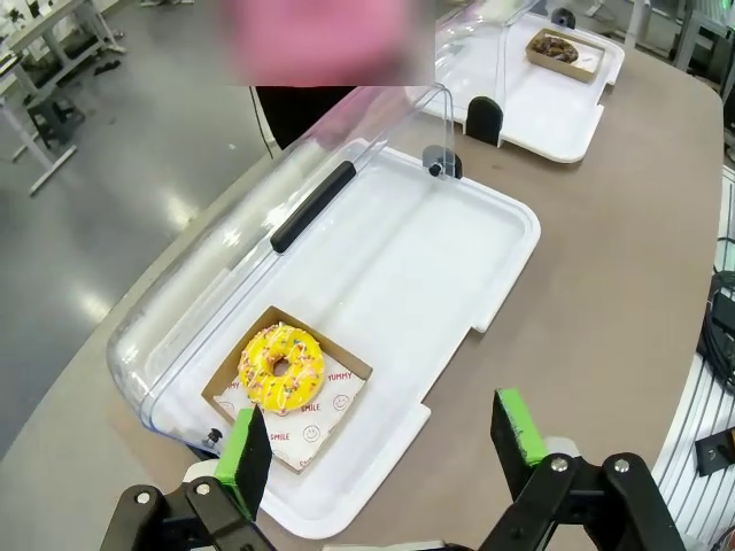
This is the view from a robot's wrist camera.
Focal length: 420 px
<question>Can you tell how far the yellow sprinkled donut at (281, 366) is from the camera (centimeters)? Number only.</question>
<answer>43.0</answer>
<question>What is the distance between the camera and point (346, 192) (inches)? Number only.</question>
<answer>22.2</answer>
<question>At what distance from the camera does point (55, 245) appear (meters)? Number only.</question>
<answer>1.898</answer>
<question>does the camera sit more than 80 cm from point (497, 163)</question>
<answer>nope</answer>
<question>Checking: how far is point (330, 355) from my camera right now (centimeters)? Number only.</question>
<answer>44.3</answer>
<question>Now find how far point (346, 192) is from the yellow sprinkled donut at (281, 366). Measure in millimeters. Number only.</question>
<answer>260</answer>
